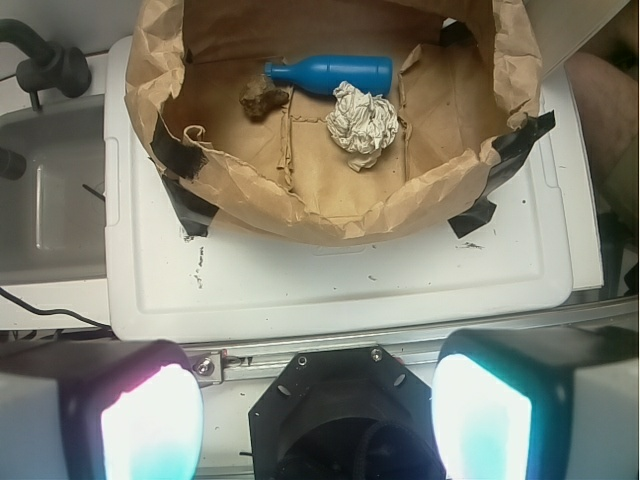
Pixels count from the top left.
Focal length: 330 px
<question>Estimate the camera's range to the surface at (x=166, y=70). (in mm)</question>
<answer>188 millimetres</answer>
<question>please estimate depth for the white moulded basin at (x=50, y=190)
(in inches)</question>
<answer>12.6 inches</answer>
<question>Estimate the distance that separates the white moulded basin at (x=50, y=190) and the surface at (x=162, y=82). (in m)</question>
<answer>0.227 metres</answer>
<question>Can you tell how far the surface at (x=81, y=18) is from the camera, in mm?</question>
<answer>282 millimetres</answer>
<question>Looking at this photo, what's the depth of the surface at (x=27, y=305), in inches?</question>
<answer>11.8 inches</answer>
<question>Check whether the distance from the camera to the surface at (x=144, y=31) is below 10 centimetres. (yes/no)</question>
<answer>no</answer>
